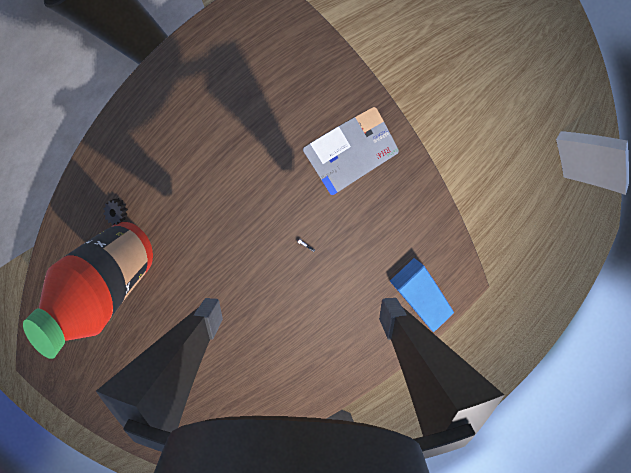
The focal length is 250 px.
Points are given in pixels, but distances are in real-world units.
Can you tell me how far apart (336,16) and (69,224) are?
3.625ft

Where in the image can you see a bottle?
[88, 287]

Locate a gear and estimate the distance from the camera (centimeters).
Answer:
[111, 211], 19.1 centimeters

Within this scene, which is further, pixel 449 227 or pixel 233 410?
pixel 233 410

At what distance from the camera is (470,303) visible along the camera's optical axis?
13.55 inches

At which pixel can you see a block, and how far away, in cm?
(422,294), 27.8 cm

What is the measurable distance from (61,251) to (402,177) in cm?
41.2

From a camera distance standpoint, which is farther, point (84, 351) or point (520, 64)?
point (520, 64)

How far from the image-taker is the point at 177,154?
199mm

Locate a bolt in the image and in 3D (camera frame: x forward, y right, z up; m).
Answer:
(300, 241), at (0.246, -0.015, -0.005)

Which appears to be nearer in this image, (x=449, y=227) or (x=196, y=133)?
(x=196, y=133)

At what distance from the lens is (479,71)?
921 mm

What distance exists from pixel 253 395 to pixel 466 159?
1.296m

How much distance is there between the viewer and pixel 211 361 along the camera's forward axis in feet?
0.914

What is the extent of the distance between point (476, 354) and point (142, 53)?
101.90 inches

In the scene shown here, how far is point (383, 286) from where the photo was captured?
0.953 feet

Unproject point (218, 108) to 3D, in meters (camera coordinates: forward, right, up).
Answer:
(0.194, -0.087, 0.115)

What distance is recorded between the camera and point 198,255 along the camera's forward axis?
9.18 inches

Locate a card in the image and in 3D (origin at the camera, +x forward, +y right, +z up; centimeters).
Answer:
[351,150], at (23.0, 3.5, 8.3)

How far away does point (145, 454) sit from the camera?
1.136 ft

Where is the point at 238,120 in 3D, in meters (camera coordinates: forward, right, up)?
(0.201, -0.069, 0.104)

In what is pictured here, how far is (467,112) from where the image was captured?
0.984 m
